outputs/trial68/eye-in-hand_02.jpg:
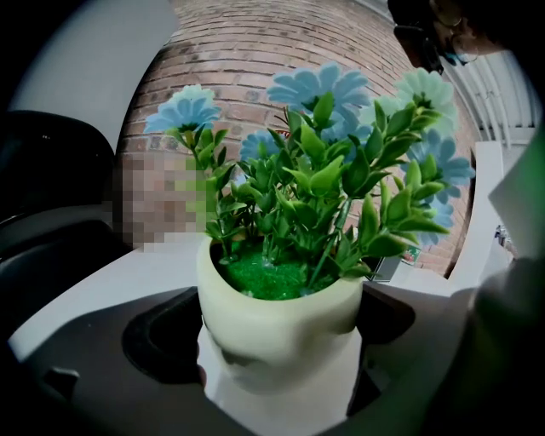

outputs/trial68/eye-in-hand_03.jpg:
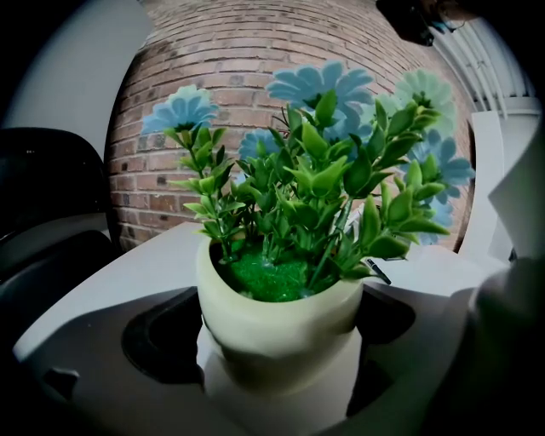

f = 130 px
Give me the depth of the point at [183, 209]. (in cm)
roughly 31.4cm
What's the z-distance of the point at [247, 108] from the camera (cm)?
roughly 25.8cm
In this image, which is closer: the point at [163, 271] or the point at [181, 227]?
the point at [163, 271]
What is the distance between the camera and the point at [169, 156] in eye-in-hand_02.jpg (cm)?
roughly 29.8cm
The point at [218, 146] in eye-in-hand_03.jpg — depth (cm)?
roughly 28.0cm
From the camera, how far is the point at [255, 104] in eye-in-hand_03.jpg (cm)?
roughly 25.6cm
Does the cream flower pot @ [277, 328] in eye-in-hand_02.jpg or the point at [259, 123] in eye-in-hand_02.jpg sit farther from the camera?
the point at [259, 123] in eye-in-hand_02.jpg
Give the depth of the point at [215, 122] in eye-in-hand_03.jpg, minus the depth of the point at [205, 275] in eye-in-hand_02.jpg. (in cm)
19.5cm
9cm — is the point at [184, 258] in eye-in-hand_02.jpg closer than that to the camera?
no
